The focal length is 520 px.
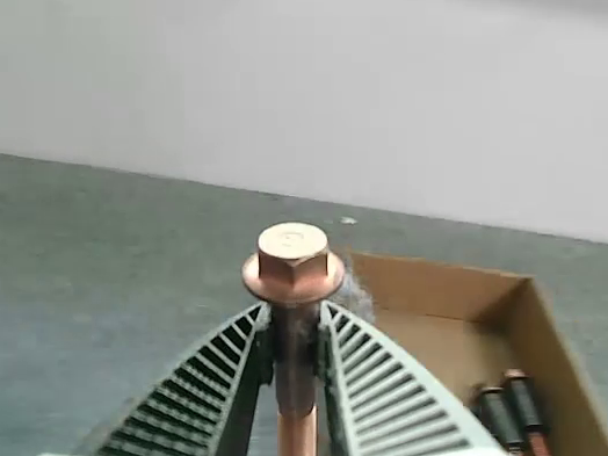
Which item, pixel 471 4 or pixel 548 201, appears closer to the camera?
pixel 471 4

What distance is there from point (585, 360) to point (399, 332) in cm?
14.0

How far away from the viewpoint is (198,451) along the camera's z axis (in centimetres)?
8.6

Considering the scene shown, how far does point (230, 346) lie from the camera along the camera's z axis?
0.367 feet

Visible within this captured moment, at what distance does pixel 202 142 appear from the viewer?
50.4 centimetres

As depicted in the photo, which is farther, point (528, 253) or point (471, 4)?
point (528, 253)

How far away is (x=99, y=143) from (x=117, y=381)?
27.5cm

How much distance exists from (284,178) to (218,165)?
0.066m

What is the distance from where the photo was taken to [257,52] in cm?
45.5

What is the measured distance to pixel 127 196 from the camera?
49.0 cm

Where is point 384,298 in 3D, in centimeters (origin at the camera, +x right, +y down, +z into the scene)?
(6.1, 5.4, 39.7)

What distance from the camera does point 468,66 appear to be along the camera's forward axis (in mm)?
452

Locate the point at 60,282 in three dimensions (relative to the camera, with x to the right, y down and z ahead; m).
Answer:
(-0.178, 0.040, 0.383)

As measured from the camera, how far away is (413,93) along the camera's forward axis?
468 millimetres

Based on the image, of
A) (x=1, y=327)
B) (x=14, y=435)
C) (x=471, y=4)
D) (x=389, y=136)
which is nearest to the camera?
(x=14, y=435)

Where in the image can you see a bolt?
(294, 268)

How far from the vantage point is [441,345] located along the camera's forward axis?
0.380 meters

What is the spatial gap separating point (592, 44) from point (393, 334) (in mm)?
289
